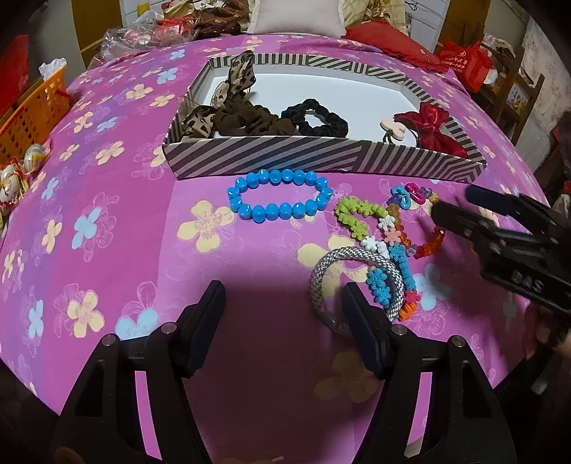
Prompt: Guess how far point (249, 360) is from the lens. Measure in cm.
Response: about 10.8 cm

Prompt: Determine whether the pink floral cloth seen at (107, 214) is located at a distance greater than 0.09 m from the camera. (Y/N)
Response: Y

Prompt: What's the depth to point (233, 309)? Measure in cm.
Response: about 12.1 cm

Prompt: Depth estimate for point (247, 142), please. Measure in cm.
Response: about 14.0 cm

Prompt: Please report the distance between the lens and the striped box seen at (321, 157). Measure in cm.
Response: about 15.9 cm

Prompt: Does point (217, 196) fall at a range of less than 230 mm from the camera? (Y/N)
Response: Y

